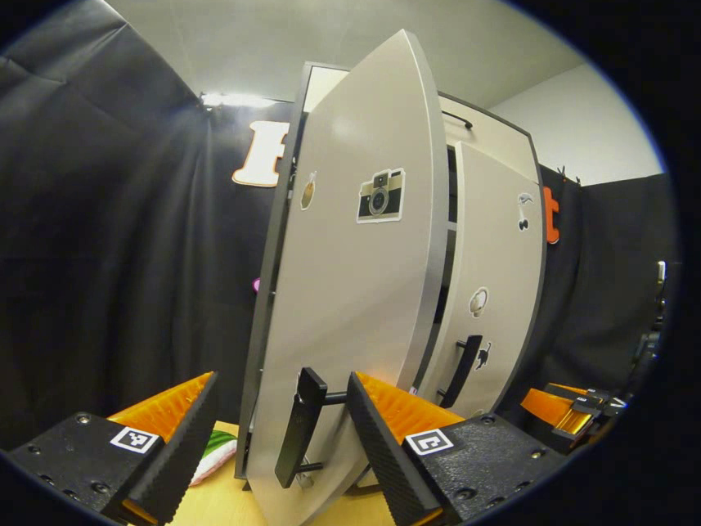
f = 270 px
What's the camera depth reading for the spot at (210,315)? 672 millimetres from the camera.
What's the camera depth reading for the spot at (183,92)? 535 millimetres from the camera.
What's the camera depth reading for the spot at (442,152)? 125 millimetres from the camera.
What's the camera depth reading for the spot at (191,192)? 671 millimetres from the camera.
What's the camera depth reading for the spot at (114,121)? 311 millimetres from the camera.
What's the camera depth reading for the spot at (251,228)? 706 millimetres from the camera.
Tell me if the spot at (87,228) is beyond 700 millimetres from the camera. No
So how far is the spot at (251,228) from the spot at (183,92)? ~581 millimetres
